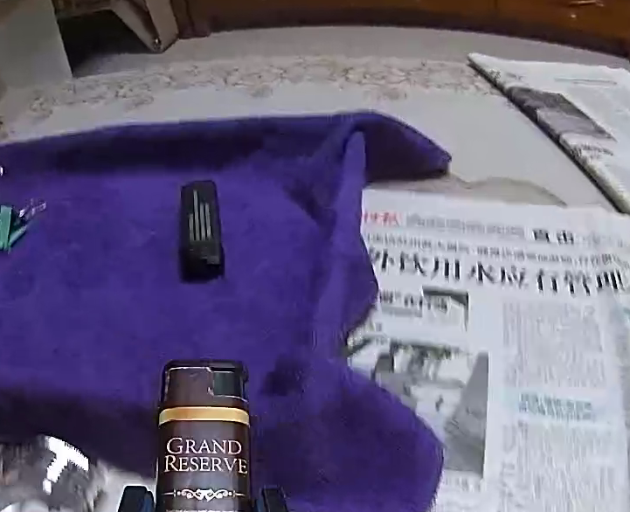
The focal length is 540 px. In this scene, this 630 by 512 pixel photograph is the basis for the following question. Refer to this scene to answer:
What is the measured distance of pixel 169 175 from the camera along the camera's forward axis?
34.4cm

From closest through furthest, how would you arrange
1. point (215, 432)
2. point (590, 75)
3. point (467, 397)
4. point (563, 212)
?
point (215, 432) → point (467, 397) → point (563, 212) → point (590, 75)

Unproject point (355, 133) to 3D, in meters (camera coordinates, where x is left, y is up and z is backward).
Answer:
(-0.024, 0.070, -0.301)

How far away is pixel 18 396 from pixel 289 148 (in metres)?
0.212

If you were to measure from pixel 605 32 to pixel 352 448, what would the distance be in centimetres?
213.8

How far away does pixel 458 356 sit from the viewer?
225 millimetres

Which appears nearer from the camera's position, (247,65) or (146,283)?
(146,283)

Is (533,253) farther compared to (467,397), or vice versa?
(533,253)

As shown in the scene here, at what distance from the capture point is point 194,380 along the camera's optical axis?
5.18 inches

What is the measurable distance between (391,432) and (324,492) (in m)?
0.031

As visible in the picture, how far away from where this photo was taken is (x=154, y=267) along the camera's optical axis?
10.76 inches

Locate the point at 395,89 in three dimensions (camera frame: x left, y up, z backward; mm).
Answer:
(-72, 142, -443)

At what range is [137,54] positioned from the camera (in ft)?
6.553

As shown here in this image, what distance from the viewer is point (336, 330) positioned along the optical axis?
7.64 inches

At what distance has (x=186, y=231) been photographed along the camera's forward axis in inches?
10.99

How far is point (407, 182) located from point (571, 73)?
0.960ft

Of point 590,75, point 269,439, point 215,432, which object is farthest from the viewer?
point 590,75

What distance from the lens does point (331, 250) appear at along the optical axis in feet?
0.749

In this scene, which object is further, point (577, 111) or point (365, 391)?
point (577, 111)

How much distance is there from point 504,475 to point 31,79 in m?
1.716

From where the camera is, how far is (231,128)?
1.080 ft

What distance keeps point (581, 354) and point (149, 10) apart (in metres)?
2.083

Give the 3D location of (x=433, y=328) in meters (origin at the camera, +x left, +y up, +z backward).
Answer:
(-0.054, -0.031, -0.238)
